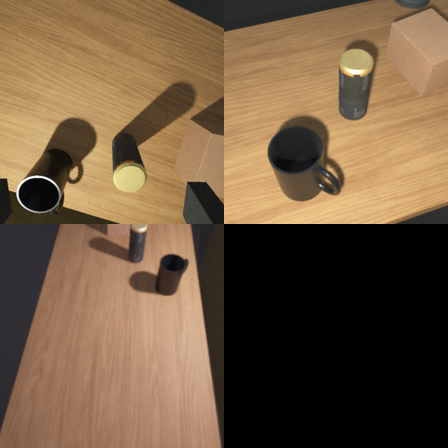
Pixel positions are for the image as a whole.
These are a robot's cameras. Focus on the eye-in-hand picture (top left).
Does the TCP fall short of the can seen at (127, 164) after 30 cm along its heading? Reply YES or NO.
NO.
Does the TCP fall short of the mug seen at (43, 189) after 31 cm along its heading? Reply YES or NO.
NO.
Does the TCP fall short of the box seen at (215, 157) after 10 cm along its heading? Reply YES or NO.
YES.
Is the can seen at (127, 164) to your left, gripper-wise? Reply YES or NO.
NO.
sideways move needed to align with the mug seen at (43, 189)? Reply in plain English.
The left-right offset of the mug seen at (43, 189) with respect to the end effector is 14.1 cm left.
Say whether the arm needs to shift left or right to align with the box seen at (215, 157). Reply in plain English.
To line up with the box seen at (215, 157), the gripper must shift right.
